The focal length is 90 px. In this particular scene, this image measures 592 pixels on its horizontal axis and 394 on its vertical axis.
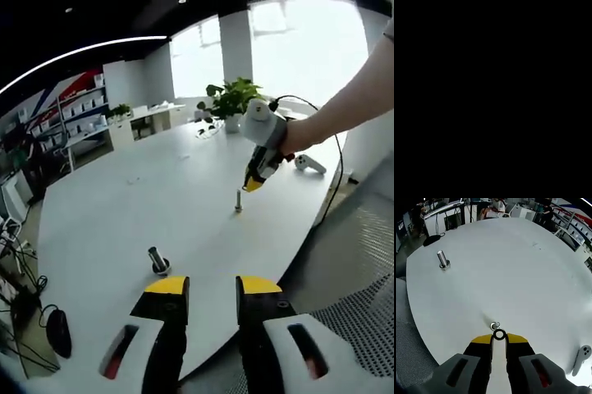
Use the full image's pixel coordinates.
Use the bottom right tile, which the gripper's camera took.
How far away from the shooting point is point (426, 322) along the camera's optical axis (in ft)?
0.547

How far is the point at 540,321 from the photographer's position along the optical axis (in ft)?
0.649

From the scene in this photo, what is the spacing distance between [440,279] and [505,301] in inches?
7.85

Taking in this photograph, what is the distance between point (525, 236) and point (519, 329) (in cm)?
48.0

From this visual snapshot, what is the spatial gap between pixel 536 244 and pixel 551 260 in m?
0.125

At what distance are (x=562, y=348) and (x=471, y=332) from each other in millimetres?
271

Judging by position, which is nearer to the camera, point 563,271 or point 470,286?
point 470,286

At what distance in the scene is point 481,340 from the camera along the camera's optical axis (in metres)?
0.087

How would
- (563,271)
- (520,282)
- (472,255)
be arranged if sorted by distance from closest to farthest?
(520,282)
(472,255)
(563,271)

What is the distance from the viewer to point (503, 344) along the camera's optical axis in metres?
0.169

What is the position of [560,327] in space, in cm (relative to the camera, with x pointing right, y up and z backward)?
(20.2, -9.7, -19.3)

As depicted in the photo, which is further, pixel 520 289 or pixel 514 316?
pixel 520 289

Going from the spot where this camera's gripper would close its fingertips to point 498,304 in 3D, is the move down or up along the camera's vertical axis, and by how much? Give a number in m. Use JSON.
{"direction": "up", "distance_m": 0.037}

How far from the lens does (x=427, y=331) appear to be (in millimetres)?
157

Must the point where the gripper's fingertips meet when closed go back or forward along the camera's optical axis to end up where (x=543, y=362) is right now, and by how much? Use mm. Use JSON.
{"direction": "back", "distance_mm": 88}

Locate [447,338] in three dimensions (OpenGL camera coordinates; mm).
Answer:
(-108, -98, -160)

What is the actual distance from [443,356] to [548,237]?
34.70 inches

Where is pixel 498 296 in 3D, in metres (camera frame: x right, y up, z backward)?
(0.011, -0.002, -0.216)

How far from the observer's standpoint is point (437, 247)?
0.942ft

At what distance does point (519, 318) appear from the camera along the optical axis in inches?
7.77

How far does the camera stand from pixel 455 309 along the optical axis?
0.629ft

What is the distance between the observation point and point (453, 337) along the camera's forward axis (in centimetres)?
16.4

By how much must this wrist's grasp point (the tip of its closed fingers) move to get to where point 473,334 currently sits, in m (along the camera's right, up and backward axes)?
(-0.060, -0.028, -0.046)

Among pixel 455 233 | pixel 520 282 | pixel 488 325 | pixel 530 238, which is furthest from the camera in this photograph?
pixel 530 238

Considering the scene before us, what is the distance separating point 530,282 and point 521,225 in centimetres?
57.0

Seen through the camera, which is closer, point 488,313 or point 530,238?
point 488,313

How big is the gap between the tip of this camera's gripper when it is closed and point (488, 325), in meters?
0.065
